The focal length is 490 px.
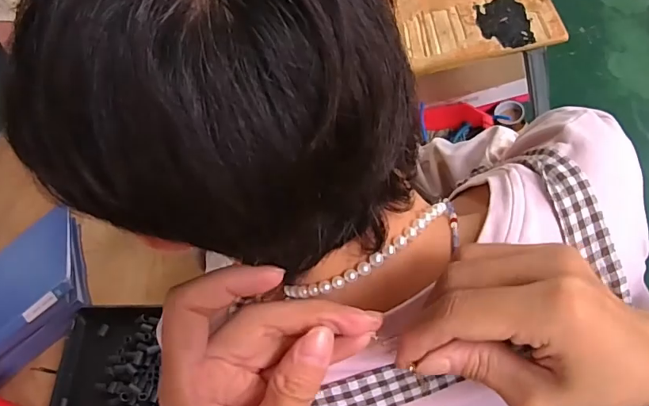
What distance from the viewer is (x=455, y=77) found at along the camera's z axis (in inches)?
48.54

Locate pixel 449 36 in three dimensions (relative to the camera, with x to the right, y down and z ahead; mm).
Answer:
(229, -297, 827)

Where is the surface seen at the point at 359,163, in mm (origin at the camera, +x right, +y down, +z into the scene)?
(14, -16, 193)

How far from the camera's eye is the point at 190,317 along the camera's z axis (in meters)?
0.189

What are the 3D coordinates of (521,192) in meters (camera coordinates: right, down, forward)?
(0.109, -0.005, 0.255)

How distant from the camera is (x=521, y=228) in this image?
24.3 cm

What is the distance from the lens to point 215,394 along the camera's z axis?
18.9 cm

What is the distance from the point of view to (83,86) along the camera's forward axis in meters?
0.153

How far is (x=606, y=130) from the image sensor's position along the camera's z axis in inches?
10.82

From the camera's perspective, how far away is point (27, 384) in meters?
0.695

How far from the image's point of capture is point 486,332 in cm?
17.5

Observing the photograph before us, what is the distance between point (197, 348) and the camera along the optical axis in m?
0.189
